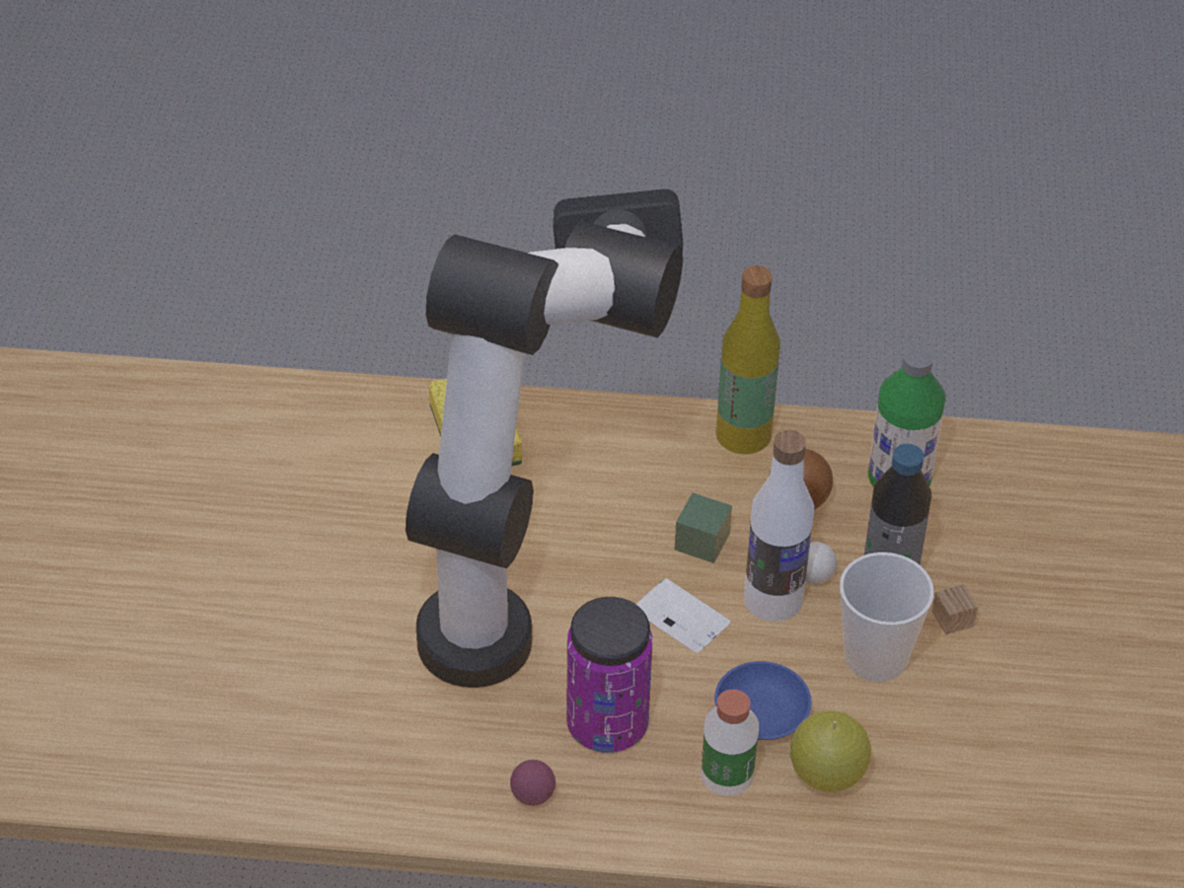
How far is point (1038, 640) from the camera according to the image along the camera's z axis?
2434 millimetres

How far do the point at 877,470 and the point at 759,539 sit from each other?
0.766 ft

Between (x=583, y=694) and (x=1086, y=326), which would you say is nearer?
(x=583, y=694)

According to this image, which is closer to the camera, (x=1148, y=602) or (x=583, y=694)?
(x=583, y=694)

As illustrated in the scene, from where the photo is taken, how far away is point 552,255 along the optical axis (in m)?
2.178

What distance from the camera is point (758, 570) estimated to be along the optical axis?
7.881ft

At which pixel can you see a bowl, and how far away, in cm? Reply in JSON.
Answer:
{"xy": [770, 696], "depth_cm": 237.8}

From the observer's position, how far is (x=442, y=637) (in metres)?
2.382

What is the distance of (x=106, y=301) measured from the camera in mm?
3647

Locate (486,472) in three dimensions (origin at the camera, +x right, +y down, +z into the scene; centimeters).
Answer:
(-9.5, 2.5, 221.9)

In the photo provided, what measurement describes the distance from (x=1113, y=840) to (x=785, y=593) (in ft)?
1.290

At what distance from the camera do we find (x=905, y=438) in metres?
2.494

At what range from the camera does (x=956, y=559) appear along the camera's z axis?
250.5cm

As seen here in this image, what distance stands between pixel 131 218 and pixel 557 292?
1.761m

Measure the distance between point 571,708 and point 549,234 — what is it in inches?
61.42

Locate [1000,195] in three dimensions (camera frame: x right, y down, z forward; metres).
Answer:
(0.641, -0.389, 3.836)

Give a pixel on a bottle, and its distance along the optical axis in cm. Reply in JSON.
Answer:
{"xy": [749, 369], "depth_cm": 250.9}

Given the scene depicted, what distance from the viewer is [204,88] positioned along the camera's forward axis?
3.992 metres
